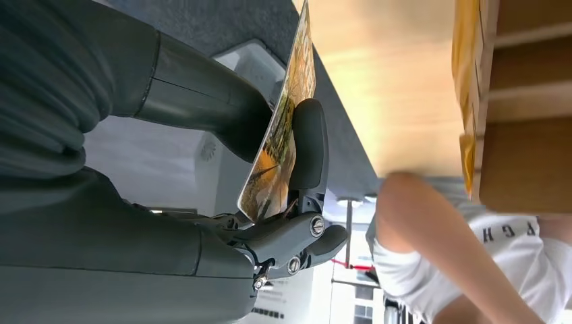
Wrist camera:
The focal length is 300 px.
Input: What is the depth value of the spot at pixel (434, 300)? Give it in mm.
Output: 605mm
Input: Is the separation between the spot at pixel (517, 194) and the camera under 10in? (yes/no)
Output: yes
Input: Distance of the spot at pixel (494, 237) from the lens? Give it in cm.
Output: 61.0cm
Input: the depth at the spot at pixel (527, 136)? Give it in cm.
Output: 17.7cm
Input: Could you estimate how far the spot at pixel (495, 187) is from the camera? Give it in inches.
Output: 6.9in
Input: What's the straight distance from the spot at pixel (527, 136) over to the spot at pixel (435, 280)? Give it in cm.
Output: 52.5cm
